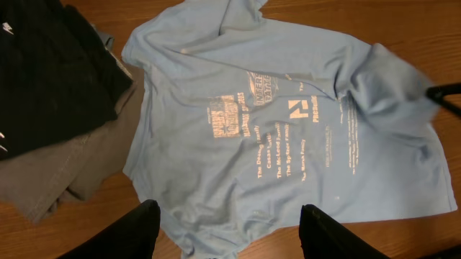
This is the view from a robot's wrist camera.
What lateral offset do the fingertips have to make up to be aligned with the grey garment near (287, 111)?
Probably 0.110 metres to the right.

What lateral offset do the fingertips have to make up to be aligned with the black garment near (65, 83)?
Probably 0.190 metres to the left.

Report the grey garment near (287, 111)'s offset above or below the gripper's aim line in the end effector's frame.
It's 0.100 metres down in the gripper's frame.

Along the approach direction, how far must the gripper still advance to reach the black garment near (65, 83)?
0.190 metres from the fingertips.

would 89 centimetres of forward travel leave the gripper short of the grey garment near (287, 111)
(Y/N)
N

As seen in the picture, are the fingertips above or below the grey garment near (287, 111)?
The fingertips appear below the grey garment near (287, 111) in the picture.

